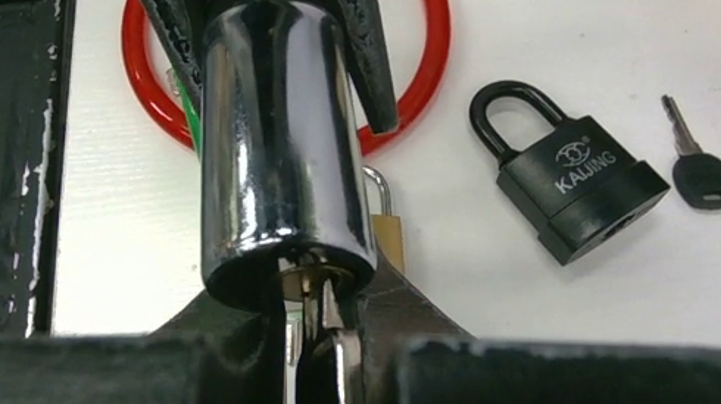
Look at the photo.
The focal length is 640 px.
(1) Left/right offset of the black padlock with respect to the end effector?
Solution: Close to 10.8 cm right.
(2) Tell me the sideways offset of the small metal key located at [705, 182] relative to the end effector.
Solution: It's 17.7 cm right.
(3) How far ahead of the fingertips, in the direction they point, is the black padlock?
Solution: The black padlock is 7.2 cm ahead.
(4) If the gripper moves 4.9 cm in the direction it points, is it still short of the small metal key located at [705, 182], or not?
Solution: yes
